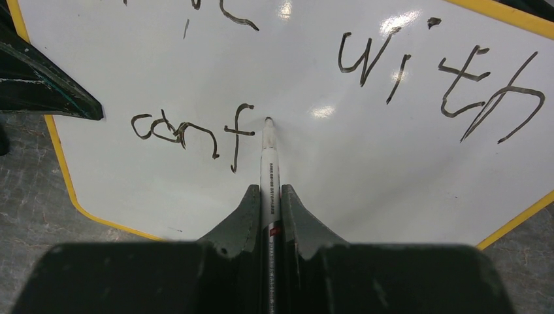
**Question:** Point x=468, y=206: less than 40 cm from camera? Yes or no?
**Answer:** Yes.

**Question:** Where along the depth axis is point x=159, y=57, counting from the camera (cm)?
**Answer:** The estimated depth of point x=159, y=57 from the camera is 16 cm.

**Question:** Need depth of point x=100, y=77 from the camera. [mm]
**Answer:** The z-distance from the camera to point x=100, y=77 is 181 mm.

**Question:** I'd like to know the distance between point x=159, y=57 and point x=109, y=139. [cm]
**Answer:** Point x=159, y=57 and point x=109, y=139 sit about 9 cm from each other.

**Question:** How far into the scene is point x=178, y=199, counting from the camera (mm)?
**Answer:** The distance between the lens and point x=178, y=199 is 244 mm.

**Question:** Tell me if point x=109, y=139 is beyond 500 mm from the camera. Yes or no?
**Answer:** No.

